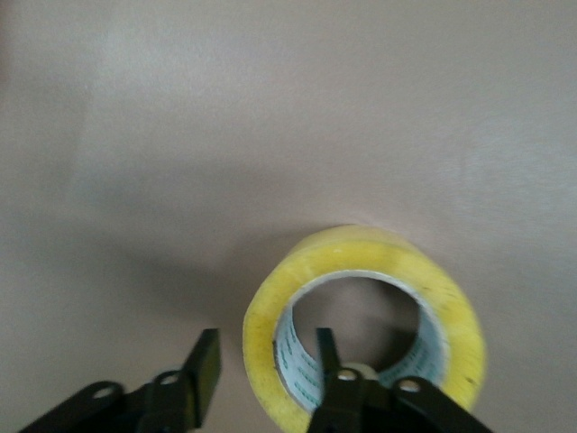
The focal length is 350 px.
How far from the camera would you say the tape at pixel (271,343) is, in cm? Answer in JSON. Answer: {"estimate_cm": 16.6}
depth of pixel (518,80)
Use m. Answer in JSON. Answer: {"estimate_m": 0.183}
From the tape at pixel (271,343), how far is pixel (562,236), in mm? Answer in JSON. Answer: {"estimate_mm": 163}
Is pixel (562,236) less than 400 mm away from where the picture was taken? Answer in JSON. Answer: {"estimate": true}
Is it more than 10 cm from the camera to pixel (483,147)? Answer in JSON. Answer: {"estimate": true}
